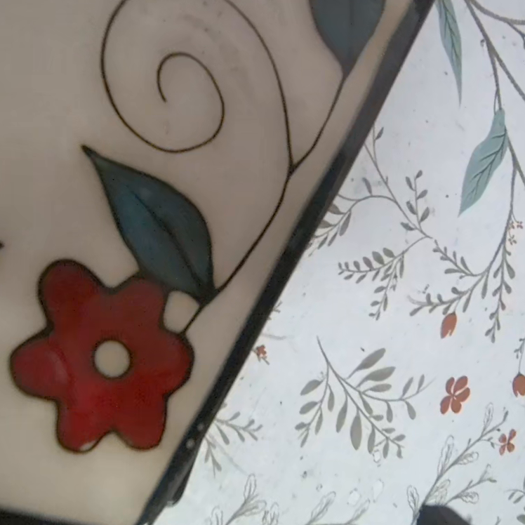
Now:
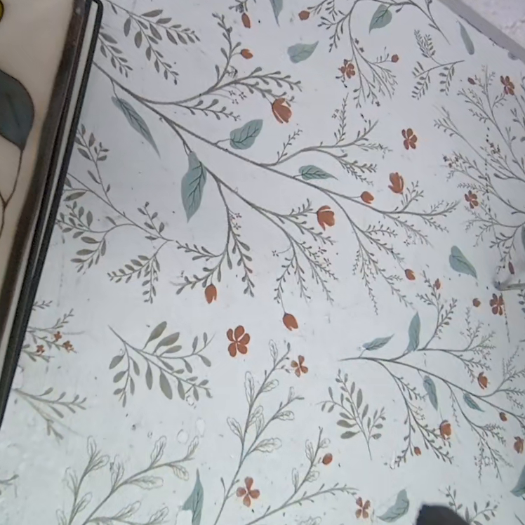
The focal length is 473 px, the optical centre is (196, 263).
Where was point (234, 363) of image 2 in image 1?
[440, 422]
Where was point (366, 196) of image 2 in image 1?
out of view
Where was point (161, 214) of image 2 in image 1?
[431, 195]
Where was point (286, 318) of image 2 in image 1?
[517, 379]
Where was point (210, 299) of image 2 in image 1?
[446, 332]
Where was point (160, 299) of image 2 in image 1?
[388, 317]
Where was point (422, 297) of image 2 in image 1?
out of view
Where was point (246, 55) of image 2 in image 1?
out of view
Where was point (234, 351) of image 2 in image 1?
[445, 407]
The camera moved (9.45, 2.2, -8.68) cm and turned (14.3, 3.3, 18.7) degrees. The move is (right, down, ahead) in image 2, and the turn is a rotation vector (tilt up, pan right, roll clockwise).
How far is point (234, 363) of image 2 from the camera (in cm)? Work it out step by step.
Match in image 1: (440, 422)
Lens distortion: small, but non-square pixels can throw off triangulation
Depth by eye ≈ 27.9 cm
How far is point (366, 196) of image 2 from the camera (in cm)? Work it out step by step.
Match in image 1: out of view, so can't triangulate
Depth by eye ≈ 34.1 cm
